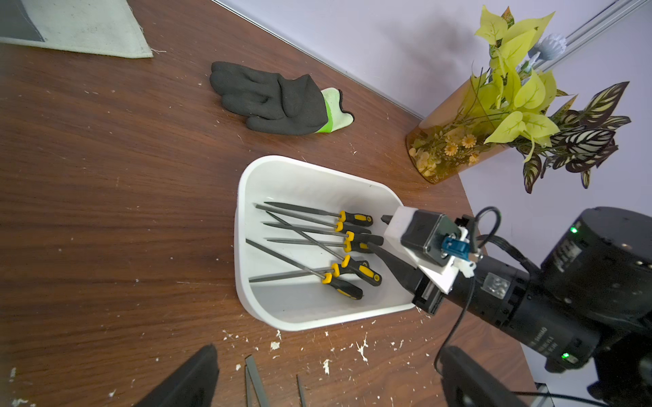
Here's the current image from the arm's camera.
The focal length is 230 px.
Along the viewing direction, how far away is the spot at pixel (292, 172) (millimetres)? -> 264 millimetres
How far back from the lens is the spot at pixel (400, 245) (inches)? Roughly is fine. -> 7 inches
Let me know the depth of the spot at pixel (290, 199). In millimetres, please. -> 303 millimetres
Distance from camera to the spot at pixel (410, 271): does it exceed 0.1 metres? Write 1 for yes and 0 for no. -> 1
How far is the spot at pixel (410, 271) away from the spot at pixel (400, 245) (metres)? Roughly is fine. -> 0.08 metres
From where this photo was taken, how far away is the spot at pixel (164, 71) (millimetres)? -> 274 millimetres
